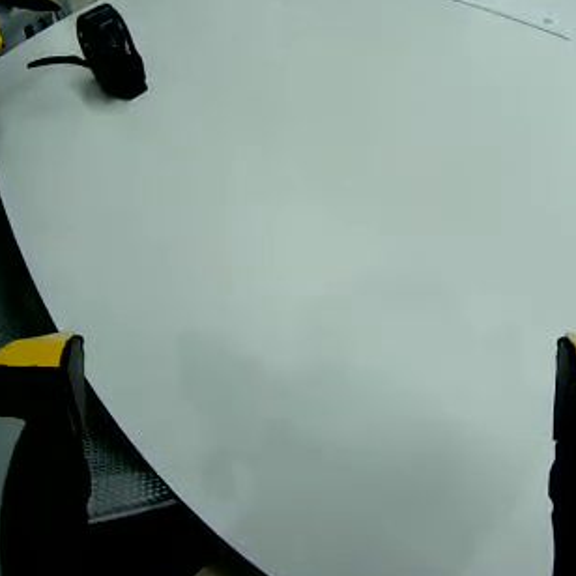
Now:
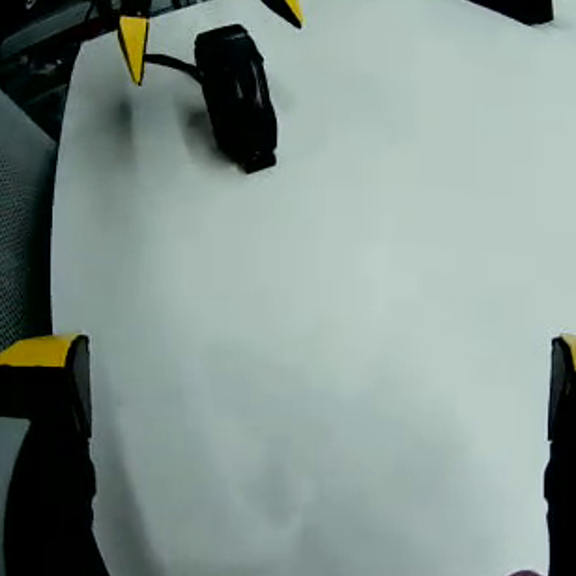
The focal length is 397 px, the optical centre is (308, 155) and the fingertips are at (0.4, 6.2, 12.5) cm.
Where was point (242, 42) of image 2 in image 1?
[109, 13]
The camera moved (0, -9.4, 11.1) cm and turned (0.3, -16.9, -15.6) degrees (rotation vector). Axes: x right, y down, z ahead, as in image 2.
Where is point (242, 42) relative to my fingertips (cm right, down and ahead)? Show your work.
In image 1: (109, 13)
Lens distortion: too large to triangulate
Estimated depth ≈ 26.9 cm
Right of the camera ≈ -4.7 cm
Down from the camera ≈ -8.0 cm
From the fingertips = (right, down, depth) - fingertips = (-4.7, -8.0, 26.9) - (0.4, 6.2, 12.5) = (-5.1, -14.2, 14.4) cm
Between the fingers? no
